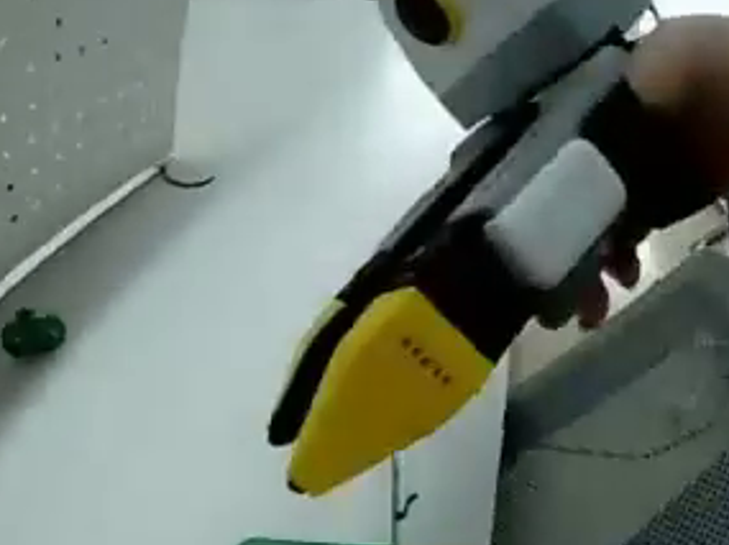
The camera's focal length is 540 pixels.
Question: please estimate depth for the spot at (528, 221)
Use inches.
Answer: 4.5

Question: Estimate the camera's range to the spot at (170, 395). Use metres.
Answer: 0.306

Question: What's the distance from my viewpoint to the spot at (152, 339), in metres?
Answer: 0.338

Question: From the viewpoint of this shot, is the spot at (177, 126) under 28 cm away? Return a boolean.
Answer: False

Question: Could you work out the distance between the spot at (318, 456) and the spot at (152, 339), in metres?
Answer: 0.269

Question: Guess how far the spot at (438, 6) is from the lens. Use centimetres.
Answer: 14.7

